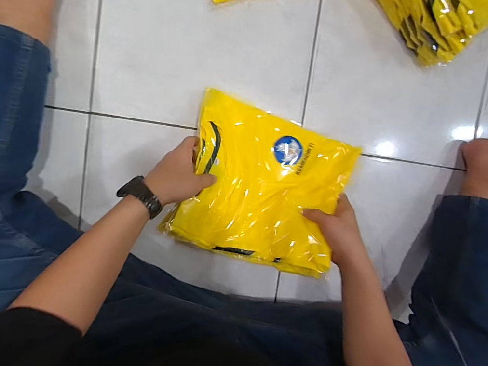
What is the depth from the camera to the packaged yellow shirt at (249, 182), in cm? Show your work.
Opposite edges: (168, 213), (330, 267)
True span across the line of sight ≈ 29.4 cm
Span in pixels = √((330 − 168)² + (267 − 213)²) = 171 px
Focal length ≈ 280 px
Distance from the camera = focal length × true span ÷ span in pixels = 280 × 29.4 ÷ 171 = 48.1 cm
